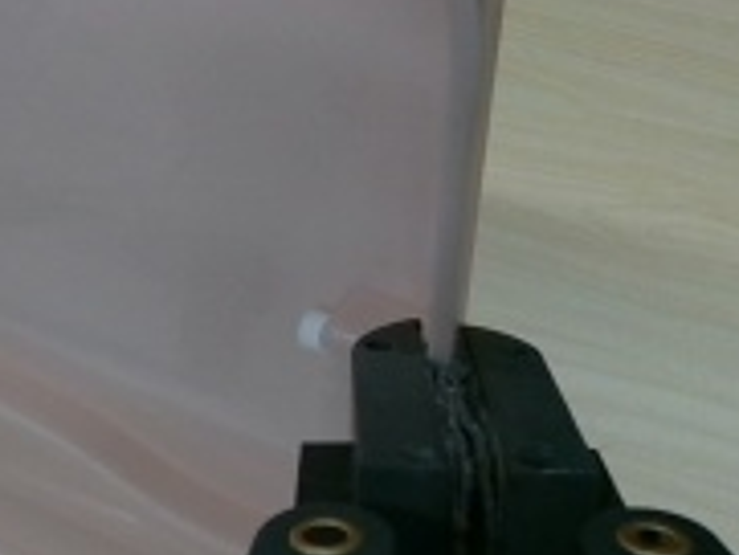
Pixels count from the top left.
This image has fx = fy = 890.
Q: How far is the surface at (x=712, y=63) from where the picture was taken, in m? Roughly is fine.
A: 0.38 metres
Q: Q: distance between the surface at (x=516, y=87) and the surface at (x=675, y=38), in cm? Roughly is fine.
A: 7 centimetres
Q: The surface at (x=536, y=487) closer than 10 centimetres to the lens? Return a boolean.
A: True
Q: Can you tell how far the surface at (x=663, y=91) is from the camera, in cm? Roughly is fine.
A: 38 centimetres
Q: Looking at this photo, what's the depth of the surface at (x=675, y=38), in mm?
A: 392 millimetres
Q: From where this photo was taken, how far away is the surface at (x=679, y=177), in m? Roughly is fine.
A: 0.36 metres
